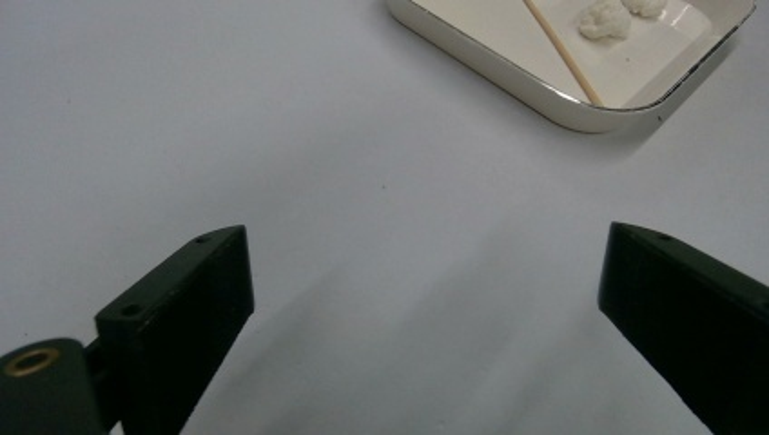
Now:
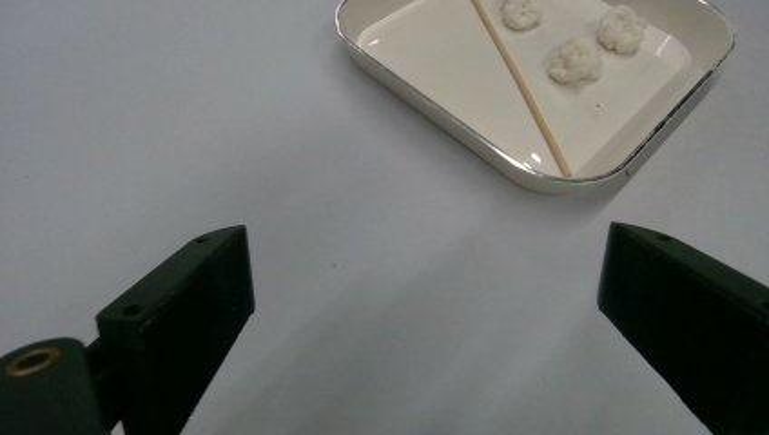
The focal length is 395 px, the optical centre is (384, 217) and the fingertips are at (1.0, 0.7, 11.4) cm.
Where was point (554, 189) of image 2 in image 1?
[592, 122]
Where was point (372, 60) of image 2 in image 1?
[415, 5]
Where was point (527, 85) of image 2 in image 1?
[560, 39]
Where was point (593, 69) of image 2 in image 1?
[624, 26]
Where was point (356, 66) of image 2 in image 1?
[394, 19]
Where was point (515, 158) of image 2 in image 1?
[556, 88]
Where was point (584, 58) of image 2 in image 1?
[615, 14]
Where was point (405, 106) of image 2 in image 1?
[442, 54]
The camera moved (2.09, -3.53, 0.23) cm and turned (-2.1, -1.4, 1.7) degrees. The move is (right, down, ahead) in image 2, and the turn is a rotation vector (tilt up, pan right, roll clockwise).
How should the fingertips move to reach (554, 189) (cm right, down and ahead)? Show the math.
Match in image 1: (592, 122)
Lens distortion: small
With the camera's turn undone = (592, 122) rotated by (2.1, 1.4, -1.7) degrees = (603, 99)
Shift in y = 99 - 189 = -90 px
Pixels from centre = 99 - 217 = -118 px
Depth = (focal length · move down - pixels from centre · move ahead) / shift = (395 · (-3.53) - (-118) · 0.23) / (-90) = (-1394.35 - (-27.14)) / (-90) = -1367.21 / (-90) = 15.2 cm
Right of the camera = (x - centre x) · depth / focal length = (554 - 384) · 15.2 / 395 = 6.5 cm
Down from the camera = (y - centre y) · depth / focal length = (189 - 217) · 15.2 / 395 = -1.1 cm
Offset = (right, down, depth) - fingertips = (6.5, -1.1, 15.2) - (1.0, 0.7, 11.4) = (5.5, -1.8, 3.8) cm
If I closed now, would that point be between the fingertips? no
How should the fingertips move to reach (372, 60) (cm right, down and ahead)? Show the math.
Match in image 1: (415, 5)
Lens distortion: small
With the camera's turn undone = (415, 5) rotated by (2.1, 1.4, -1.7) degrees = (419, -15)
Shift in y = -15 - 60 = -75 px
Pixels from centre = -15 - 217 = -232 px
Depth = (focal length · move down - pixels from centre · move ahead) / shift = (395 · (-3.53) - (-232) · 0.23) / (-75) = (-1394.35 - (-53.36)) / (-75) = -1340.99 / (-75) = 17.9 cm
Right of the camera = (x - centre x) · depth / focal length = (372 - 384) · 17.9 / 395 = -0.5 cm
Down from the camera = (y - centre y) · depth / focal length = (60 - 217) · 17.9 / 395 = -7.1 cm
Offset = (right, down, depth) - fingertips = (-0.5, -7.1, 17.9) - (1.0, 0.7, 11.4) = (-1.5, -7.8, 6.5) cm
If I closed now, would that point be between the fingertips? no
